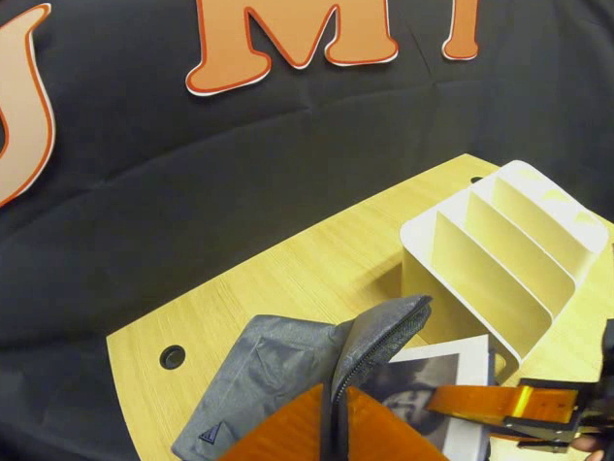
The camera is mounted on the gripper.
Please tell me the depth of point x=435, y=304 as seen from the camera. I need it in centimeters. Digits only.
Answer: 38.1
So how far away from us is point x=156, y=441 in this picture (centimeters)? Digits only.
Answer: 35.0
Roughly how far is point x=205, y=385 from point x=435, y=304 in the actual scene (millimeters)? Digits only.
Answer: 395
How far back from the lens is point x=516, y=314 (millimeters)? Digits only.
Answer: 349
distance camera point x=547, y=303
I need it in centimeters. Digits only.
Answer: 36.6
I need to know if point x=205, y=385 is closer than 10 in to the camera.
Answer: No
